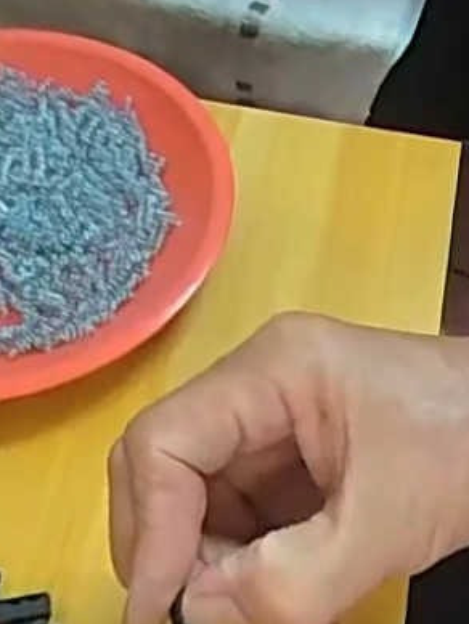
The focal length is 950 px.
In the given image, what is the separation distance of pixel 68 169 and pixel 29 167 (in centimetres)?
1.6

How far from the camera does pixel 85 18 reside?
0.594 meters

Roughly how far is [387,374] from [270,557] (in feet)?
0.174

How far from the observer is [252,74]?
23.33 inches

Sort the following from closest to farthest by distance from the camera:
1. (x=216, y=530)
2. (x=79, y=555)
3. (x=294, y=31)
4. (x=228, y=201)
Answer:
(x=216, y=530) < (x=79, y=555) < (x=228, y=201) < (x=294, y=31)

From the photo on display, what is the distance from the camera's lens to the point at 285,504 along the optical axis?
26.1 centimetres

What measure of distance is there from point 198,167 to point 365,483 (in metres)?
0.226

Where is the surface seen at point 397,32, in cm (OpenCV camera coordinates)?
(9.5, -16.3, 55.2)

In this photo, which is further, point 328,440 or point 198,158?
point 198,158

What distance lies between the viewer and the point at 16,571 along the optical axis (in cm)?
33.0

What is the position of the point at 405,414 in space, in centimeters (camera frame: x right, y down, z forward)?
(4.1, 2.5, 22.4)

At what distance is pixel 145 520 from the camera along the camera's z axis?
227 millimetres

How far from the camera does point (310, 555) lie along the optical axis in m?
0.212

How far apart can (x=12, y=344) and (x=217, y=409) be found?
0.583 feet

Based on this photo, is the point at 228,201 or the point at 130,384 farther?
the point at 228,201

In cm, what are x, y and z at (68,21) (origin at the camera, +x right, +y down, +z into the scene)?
(-10.1, -17.8, 60.1)

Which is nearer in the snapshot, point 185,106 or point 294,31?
point 185,106

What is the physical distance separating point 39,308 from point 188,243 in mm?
66

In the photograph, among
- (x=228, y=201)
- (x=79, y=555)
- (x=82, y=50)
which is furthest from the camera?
(x=82, y=50)

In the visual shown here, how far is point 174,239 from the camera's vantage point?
405 mm

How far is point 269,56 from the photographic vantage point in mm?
572

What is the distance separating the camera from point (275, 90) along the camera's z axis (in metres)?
0.598

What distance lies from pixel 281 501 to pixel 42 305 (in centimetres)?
16.5
